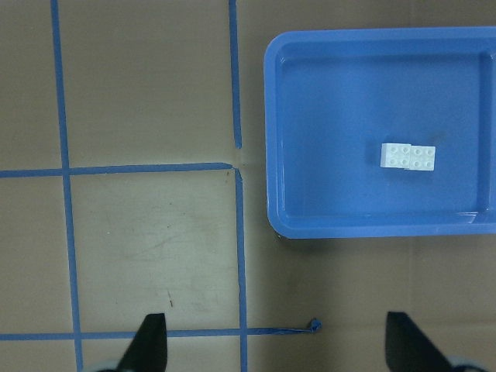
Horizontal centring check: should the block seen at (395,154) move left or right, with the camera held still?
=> Left.
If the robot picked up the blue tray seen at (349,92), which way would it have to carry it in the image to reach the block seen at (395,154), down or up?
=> Down.
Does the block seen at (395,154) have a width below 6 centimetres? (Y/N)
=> Y.
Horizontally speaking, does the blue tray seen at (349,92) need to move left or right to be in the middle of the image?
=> Left.
